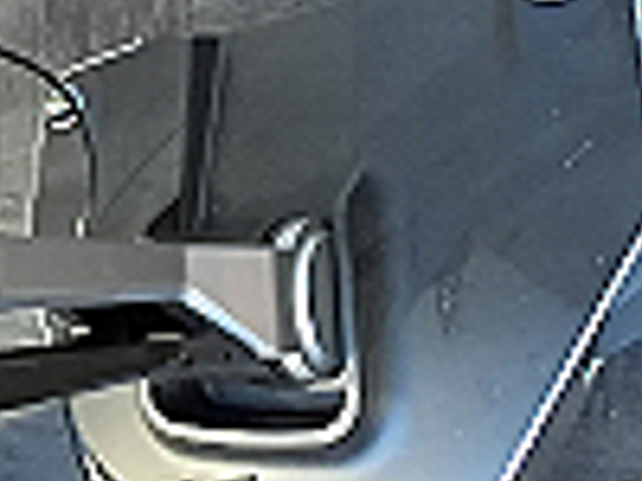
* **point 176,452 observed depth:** 51 cm
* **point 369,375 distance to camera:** 44 cm
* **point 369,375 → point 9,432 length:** 85 cm
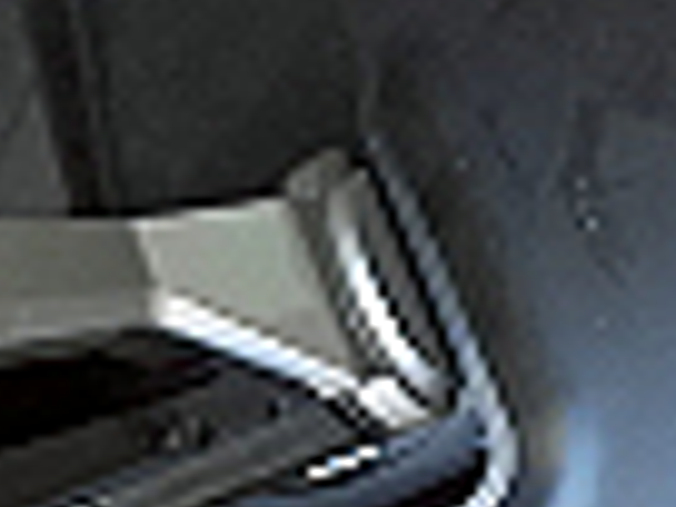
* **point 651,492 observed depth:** 36 cm
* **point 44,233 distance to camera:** 24 cm
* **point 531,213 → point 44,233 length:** 22 cm
